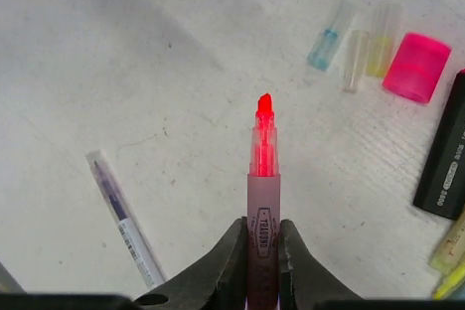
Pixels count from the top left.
Report the depth value at the pink pen at pixel (264, 181).
1. 22 centimetres
2. 12 centimetres
3. 7 centimetres
4. 39 centimetres
2
Camera-to-pink cap at pixel (412, 77) range?
1. 20 centimetres
2. 11 centimetres
1
What's the spatial distance between the pink cap at pixel (412, 77) and the pink pen at pixel (264, 181)?
1. 25 centimetres
2. 12 centimetres
2
